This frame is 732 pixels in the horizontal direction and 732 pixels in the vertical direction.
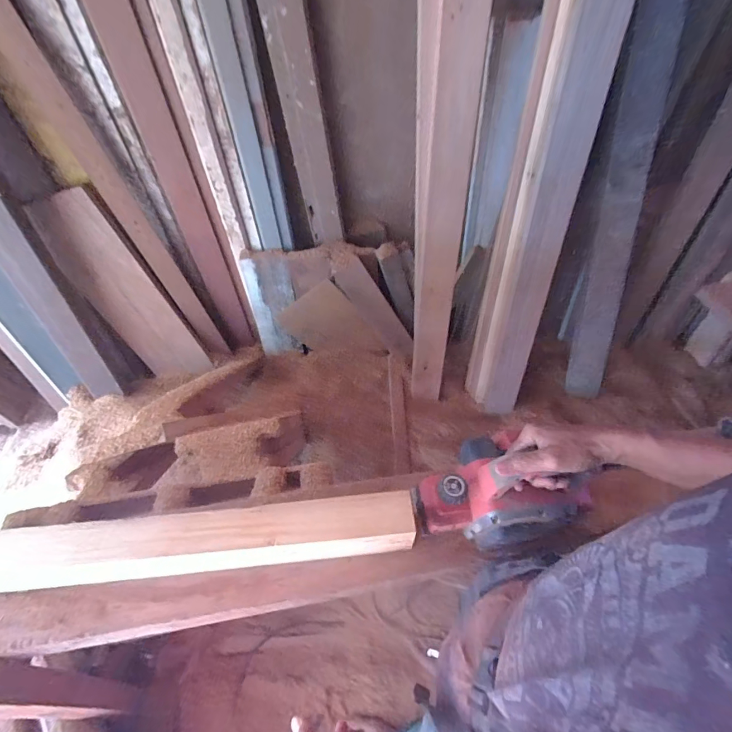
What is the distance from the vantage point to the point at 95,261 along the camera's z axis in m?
1.08

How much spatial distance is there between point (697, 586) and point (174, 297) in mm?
1360

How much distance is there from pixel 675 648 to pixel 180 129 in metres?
1.25

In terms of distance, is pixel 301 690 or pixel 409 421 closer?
pixel 301 690

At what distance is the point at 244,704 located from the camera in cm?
102.6

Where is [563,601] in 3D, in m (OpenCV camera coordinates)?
(0.153, 0.182, 0.297)

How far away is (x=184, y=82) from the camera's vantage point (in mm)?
904

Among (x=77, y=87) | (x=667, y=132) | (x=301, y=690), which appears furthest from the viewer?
(x=301, y=690)

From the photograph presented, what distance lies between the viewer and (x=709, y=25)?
0.76 metres

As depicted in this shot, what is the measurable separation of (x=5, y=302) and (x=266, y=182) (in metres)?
0.78

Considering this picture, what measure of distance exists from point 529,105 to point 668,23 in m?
0.26

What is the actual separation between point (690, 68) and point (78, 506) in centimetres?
149.5

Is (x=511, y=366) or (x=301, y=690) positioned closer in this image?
(x=301, y=690)

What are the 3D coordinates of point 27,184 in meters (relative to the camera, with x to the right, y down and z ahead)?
(-0.819, -0.438, 0.931)

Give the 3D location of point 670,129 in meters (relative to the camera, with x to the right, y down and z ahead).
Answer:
(0.757, -0.587, 0.955)

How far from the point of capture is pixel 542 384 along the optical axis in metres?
1.49

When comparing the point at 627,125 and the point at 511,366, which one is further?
the point at 511,366

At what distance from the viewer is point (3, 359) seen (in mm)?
1285

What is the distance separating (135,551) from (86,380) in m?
1.00

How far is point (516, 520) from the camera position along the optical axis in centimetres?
52.4

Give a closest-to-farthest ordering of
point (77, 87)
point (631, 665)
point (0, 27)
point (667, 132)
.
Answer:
point (631, 665) → point (0, 27) → point (77, 87) → point (667, 132)

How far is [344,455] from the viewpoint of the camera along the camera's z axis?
1.29 meters

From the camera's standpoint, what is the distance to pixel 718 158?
97.1cm
